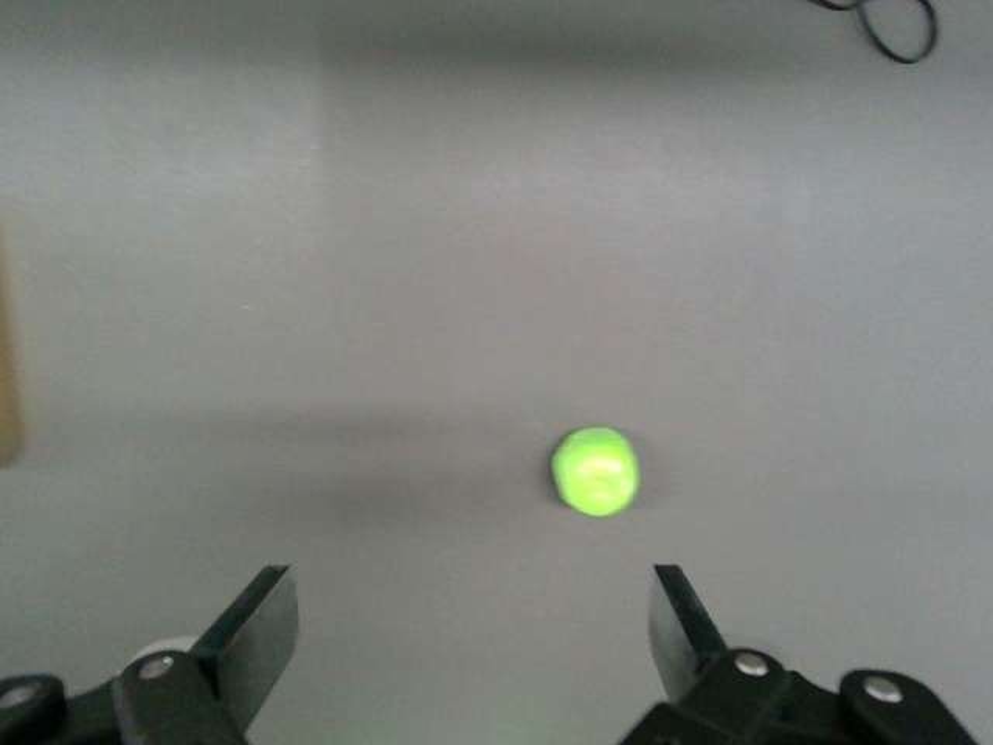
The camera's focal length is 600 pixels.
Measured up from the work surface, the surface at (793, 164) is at 0 in.
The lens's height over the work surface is 22 in.
